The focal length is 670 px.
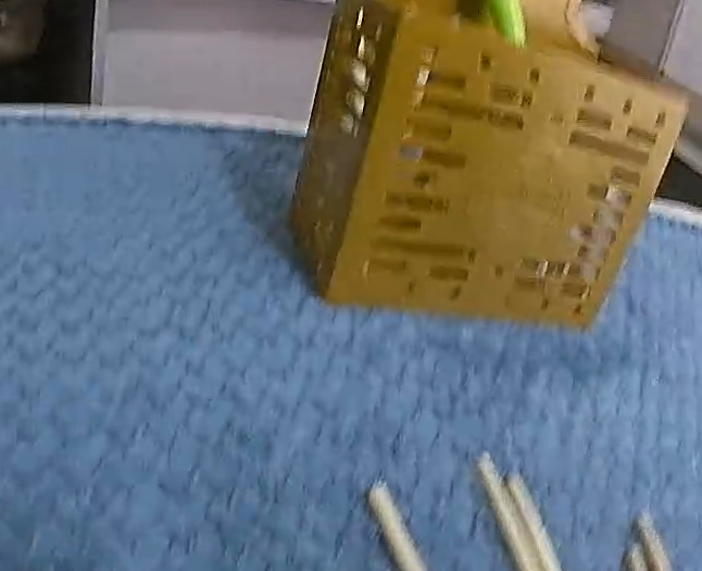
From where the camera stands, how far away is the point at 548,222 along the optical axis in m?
0.29

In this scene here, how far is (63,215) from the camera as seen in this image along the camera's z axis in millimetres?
300

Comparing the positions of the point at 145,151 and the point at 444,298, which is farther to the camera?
the point at 145,151

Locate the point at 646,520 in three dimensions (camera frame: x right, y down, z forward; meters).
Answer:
(0.118, 0.082, 0.230)

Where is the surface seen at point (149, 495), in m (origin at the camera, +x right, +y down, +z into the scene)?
(-0.059, 0.061, 0.184)

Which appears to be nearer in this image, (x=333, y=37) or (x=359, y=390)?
(x=359, y=390)

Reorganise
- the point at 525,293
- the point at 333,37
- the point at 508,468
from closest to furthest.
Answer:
the point at 508,468
the point at 333,37
the point at 525,293

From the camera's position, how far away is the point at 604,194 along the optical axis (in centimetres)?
29.4

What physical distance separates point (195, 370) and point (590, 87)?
0.645 ft

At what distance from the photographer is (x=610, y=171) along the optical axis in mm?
287

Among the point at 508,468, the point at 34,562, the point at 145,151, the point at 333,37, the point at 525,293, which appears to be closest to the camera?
the point at 34,562

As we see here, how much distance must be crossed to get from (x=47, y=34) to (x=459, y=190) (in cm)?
107.8

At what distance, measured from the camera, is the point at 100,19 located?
96.4 centimetres

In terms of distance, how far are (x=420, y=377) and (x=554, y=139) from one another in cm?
11.5

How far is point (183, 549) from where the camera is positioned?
0.17 m

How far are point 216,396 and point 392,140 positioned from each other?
0.380 ft

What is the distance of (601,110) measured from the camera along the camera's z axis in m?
0.27

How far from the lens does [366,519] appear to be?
200mm

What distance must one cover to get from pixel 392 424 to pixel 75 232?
16.7 centimetres

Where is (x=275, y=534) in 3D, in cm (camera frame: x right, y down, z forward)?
(-2.1, 7.2, 18.5)

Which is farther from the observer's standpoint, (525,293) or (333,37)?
(525,293)

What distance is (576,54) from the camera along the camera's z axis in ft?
1.09

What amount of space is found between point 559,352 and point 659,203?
343mm
